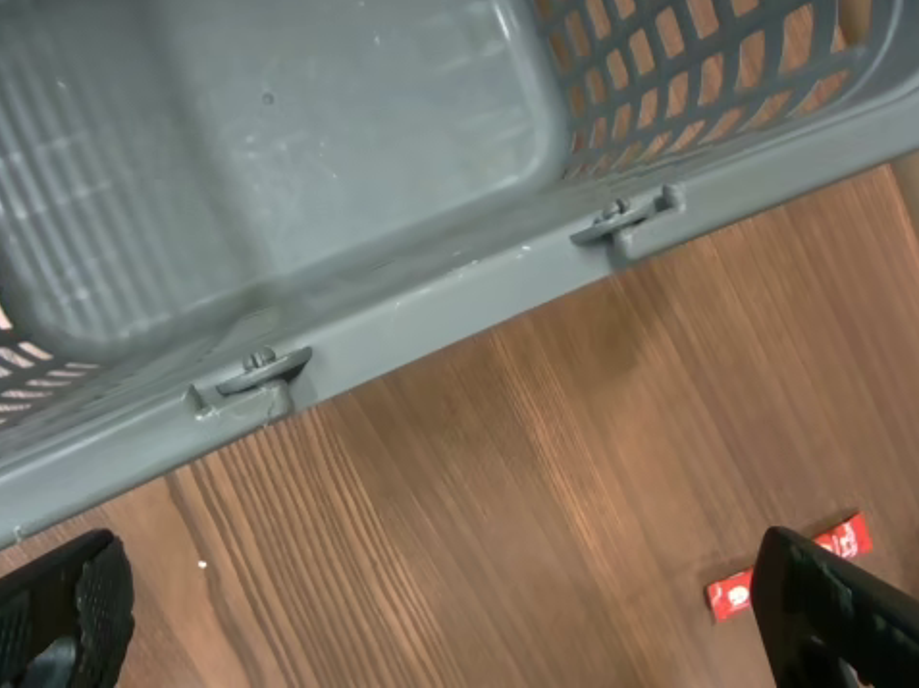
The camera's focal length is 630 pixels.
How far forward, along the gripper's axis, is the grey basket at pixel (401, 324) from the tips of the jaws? 7 centimetres forward.
